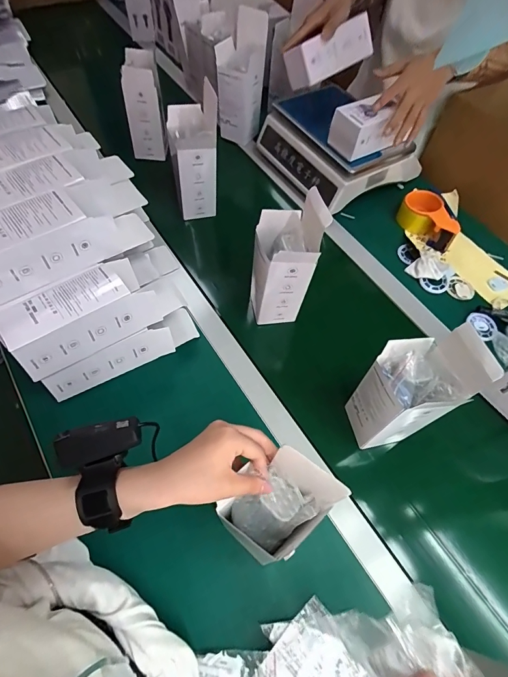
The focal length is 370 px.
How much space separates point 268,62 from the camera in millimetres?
870

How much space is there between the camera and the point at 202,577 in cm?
51.4

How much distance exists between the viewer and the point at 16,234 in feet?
1.476

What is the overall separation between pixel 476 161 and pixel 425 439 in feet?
1.948

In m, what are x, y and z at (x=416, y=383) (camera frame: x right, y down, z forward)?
(0.202, 0.056, 0.456)

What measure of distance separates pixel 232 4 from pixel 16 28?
2.028ft

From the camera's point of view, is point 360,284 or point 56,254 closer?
point 56,254

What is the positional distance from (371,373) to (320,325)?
0.709 meters

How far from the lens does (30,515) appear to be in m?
0.318

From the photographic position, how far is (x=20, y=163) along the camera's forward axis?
51.5 centimetres

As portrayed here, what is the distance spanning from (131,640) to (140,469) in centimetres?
18.9

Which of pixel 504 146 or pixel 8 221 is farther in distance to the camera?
pixel 504 146

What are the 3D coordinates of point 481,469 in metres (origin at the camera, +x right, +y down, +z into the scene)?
(0.432, 0.248, 0.697)

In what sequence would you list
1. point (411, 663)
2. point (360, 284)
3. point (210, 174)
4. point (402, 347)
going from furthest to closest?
point (360, 284), point (210, 174), point (402, 347), point (411, 663)

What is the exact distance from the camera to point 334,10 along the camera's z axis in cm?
69.0

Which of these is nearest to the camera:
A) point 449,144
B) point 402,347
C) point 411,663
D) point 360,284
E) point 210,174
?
point 411,663

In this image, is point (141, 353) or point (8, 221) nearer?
point (8, 221)

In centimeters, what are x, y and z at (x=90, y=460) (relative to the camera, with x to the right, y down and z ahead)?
(-14.5, 10.9, 32.7)

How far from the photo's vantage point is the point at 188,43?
91.1 centimetres

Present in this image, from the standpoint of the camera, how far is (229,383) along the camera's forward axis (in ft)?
2.024

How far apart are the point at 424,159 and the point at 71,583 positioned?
1005mm

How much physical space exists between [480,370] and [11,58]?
1268mm

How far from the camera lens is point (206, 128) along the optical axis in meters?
0.640
